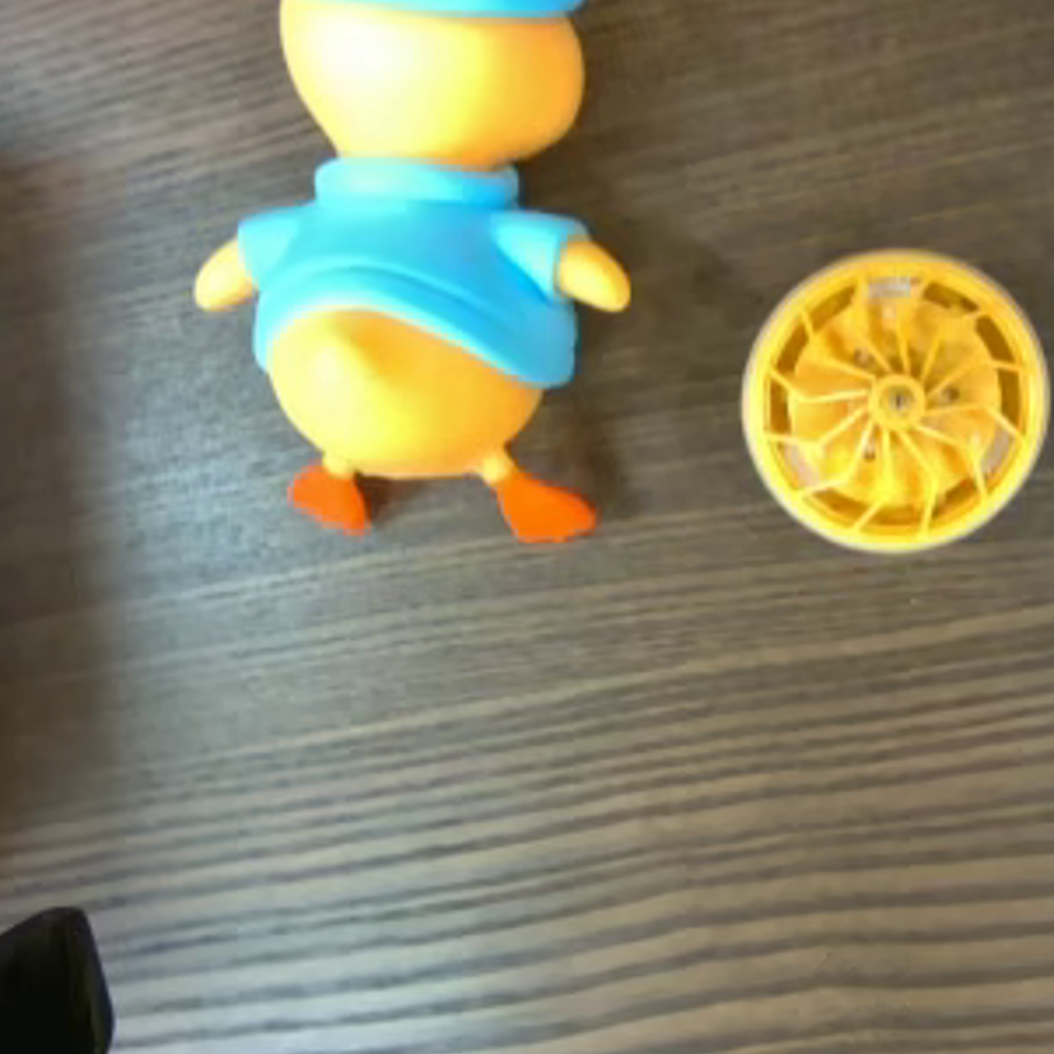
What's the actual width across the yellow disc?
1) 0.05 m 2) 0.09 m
1
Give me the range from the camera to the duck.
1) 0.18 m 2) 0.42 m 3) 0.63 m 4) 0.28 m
1
